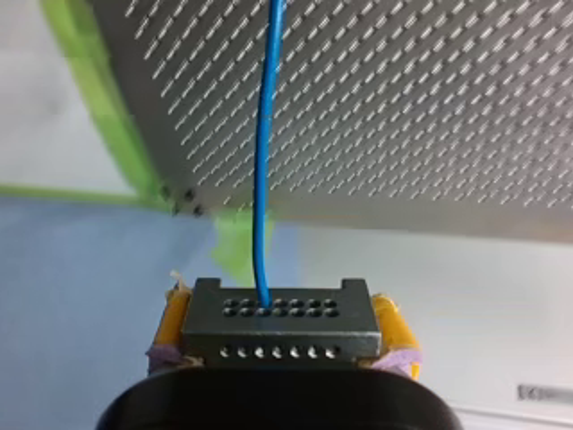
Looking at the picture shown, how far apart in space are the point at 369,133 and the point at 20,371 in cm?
72.8

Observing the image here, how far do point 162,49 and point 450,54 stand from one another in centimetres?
21.8

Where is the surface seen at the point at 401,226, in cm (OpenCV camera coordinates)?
(11.8, 1.2, 55.2)

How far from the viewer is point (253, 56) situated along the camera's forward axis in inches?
16.46

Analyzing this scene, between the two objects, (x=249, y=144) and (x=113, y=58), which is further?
(x=249, y=144)

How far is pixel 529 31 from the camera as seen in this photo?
1.183ft

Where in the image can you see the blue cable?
(260, 162)

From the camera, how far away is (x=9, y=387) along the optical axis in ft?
2.913

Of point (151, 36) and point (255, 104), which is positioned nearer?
point (151, 36)

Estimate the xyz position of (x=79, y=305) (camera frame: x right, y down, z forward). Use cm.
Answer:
(-31.4, 13.7, 81.0)

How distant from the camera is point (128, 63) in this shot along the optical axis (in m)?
0.447

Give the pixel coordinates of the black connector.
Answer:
(278, 337)

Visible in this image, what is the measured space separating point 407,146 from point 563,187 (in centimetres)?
13.6

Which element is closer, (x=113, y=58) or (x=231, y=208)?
(x=113, y=58)

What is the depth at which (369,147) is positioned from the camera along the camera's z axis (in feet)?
1.556

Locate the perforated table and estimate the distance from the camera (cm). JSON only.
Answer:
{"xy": [466, 108], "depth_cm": 41.9}

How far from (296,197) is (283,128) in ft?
0.317

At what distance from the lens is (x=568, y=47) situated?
36.5 cm

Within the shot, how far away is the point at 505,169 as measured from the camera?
462mm

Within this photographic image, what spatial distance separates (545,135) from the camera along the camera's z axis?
1.397ft
